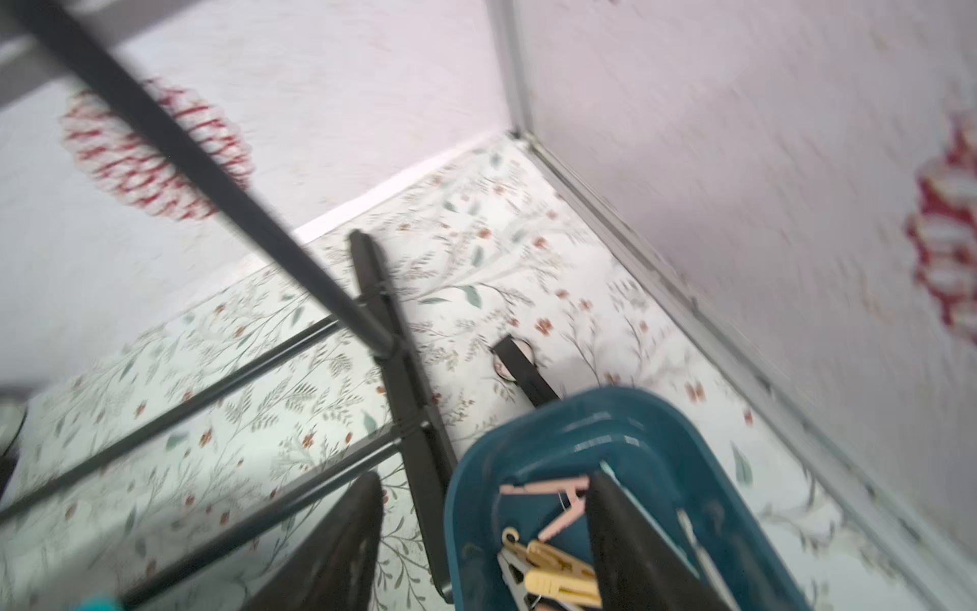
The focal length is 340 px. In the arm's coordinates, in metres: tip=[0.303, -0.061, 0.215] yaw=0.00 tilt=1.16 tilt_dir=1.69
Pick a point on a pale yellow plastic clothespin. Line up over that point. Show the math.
Pale yellow plastic clothespin: at (568, 588)
Going straight down, the gripper lands at: (552, 556)
Offset right in the image: about 0.009 m
Offset up in the image: about -0.017 m
Image right, in the arm's axes = (cos(yaw), sin(yaw)) = (cos(0.00), sin(0.00)) = (1.000, 0.000)
Image up, in the arm's axes = (-sin(yaw), cos(yaw)) = (0.000, 1.000)
Move = offset right * image right + offset up * image up = 0.009 * (1.000, 0.000) + (-0.017) * (0.000, 1.000) = (0.009, -0.017) m
Target = tip + move = (0.303, -0.061) + (0.009, -0.017) = (0.312, -0.078) m
Distance to move = sqrt(0.009^2 + (-0.017)^2) = 0.019 m
Lined up to begin with (within 0.02 m)? 0.019 < 0.02, so yes
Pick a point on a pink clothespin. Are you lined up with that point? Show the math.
Pink clothespin: at (568, 487)
Going straight down, the gripper lands at: (552, 556)
Offset right in the image: about 0.016 m
Offset up in the image: about 0.038 m
Image right, in the arm's axes = (cos(yaw), sin(yaw)) = (cos(0.00), sin(0.00)) = (1.000, 0.000)
Image up, in the arm's axes = (-sin(yaw), cos(yaw)) = (0.000, 1.000)
Move = offset right * image right + offset up * image up = 0.016 * (1.000, 0.000) + 0.038 * (0.000, 1.000) = (0.016, 0.038) m
Target = tip + move = (0.303, -0.061) + (0.016, 0.038) = (0.319, -0.023) m
Distance to move = sqrt(0.016^2 + 0.038^2) = 0.041 m
Lined up (within 0.02 m)? 0.041 >= 0.02, so no
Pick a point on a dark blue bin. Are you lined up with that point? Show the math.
Dark blue bin: at (622, 427)
Going straight down, the gripper lands at: (552, 556)
Offset right in the image: about 0.063 m
Offset up in the image: about 0.075 m
Image right, in the arm's axes = (cos(yaw), sin(yaw)) = (cos(0.00), sin(0.00)) = (1.000, 0.000)
Image up, in the arm's axes = (-sin(yaw), cos(yaw)) = (0.000, 1.000)
Move = offset right * image right + offset up * image up = 0.063 * (1.000, 0.000) + 0.075 * (0.000, 1.000) = (0.063, 0.075) m
Target = tip + move = (0.303, -0.061) + (0.063, 0.075) = (0.366, 0.014) m
Distance to move = sqrt(0.063^2 + 0.075^2) = 0.098 m
Lined up (within 0.02 m)? 0.098 >= 0.02, so no
